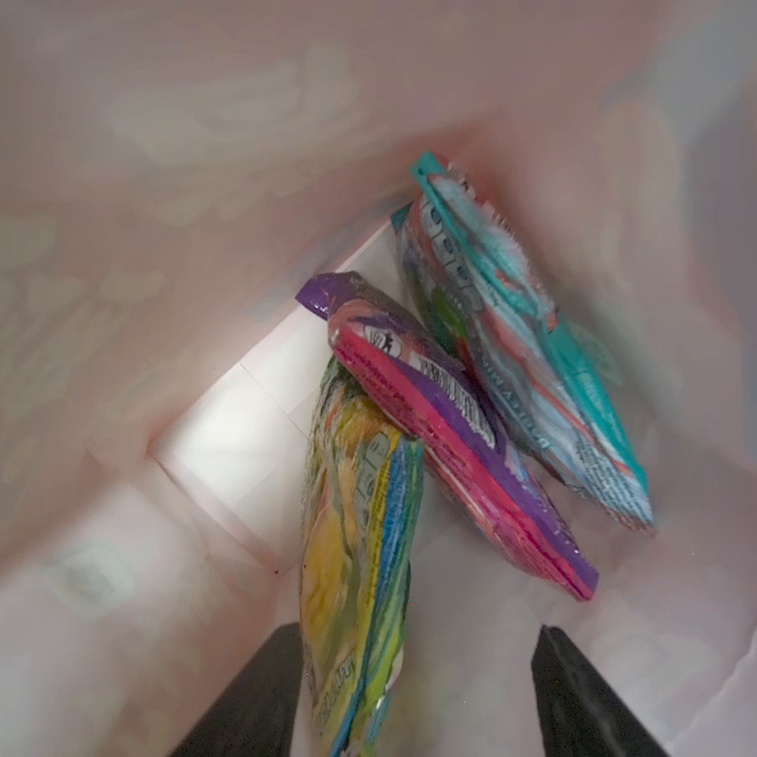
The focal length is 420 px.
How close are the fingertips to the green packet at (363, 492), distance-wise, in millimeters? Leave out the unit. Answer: 53
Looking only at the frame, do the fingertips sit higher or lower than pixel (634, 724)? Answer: higher
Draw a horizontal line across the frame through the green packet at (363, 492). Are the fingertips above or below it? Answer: below
